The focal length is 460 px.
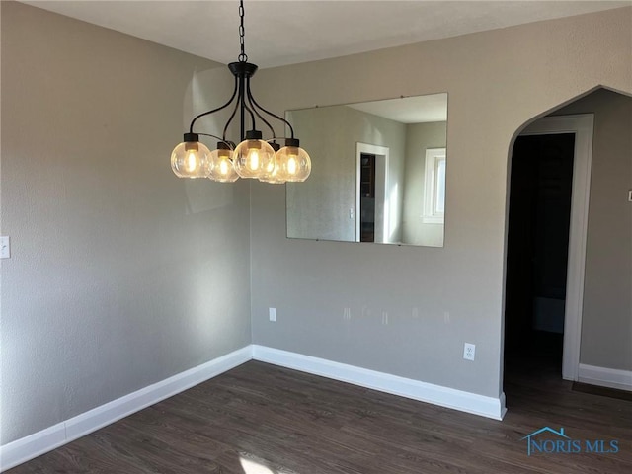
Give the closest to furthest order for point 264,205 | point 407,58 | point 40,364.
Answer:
point 40,364
point 407,58
point 264,205

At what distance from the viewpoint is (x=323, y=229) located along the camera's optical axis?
3613mm

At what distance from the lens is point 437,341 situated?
318 cm

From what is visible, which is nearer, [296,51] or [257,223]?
[296,51]

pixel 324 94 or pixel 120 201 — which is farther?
pixel 324 94

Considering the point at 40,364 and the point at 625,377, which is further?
the point at 625,377

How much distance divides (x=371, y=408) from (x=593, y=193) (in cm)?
225

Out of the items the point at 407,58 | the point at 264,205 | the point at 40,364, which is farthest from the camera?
the point at 264,205

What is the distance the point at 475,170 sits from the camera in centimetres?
296

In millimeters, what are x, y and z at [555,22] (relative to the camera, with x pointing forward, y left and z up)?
(2639, -1368, 1227)

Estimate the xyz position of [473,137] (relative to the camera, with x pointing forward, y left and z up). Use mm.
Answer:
(2947, -1005, 633)

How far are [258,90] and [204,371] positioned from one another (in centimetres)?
230

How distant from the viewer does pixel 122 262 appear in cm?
295

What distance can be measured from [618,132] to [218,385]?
3.44m

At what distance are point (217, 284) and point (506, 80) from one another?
2.50 m

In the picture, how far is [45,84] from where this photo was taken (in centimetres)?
251

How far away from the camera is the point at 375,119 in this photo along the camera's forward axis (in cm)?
330

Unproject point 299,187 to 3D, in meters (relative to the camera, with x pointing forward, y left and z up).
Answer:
(3.71, 0.13, 0.40)

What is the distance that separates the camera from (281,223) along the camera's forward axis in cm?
379

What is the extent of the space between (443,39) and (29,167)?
8.45 feet

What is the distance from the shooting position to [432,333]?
320 centimetres

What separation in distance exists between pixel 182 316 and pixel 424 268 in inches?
69.9

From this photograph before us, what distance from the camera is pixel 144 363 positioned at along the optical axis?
3135 mm
